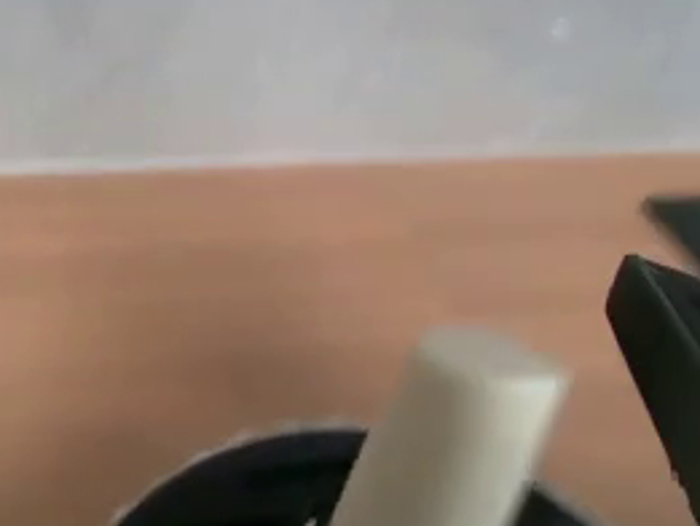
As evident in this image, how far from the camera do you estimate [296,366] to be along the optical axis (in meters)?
0.537

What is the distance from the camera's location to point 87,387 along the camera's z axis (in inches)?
19.26

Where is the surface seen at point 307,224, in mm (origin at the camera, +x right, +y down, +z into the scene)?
(-33, -28, 651)

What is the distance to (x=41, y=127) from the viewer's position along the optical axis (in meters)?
0.661

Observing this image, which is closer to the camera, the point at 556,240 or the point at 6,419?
the point at 6,419

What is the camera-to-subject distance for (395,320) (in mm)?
585

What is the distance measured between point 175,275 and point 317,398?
138 mm

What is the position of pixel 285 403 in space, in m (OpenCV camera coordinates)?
(-0.038, 0.083, 0.507)

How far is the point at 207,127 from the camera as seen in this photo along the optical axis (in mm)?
699

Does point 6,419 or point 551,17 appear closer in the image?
point 6,419

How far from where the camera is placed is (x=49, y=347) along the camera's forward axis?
50.8 centimetres

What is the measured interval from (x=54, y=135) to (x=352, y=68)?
235mm

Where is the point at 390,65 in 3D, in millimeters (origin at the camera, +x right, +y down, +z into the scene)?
(28, -146, 674)

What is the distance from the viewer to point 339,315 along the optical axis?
581 millimetres

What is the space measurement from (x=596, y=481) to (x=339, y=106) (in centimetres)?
36.0

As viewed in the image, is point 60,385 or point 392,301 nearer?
point 60,385

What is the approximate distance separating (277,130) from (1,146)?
0.219 meters

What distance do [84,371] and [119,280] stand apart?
87 millimetres

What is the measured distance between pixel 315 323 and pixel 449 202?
0.168 meters

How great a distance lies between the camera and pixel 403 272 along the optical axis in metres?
0.622

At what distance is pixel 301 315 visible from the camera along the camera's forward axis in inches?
22.59
